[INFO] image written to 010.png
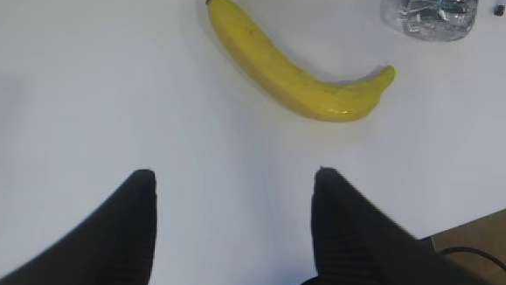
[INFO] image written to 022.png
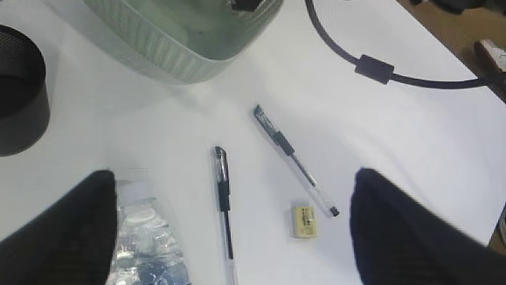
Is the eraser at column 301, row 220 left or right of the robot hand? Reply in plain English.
Right.
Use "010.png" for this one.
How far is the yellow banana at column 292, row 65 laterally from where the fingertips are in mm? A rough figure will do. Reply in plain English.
I'd say 56 millimetres right.
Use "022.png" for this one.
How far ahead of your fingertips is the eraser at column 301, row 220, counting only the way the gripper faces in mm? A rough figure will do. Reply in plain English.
Estimated 276 millimetres.
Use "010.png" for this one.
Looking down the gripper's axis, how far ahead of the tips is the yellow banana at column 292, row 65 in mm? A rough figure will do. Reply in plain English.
274 millimetres from the fingertips.
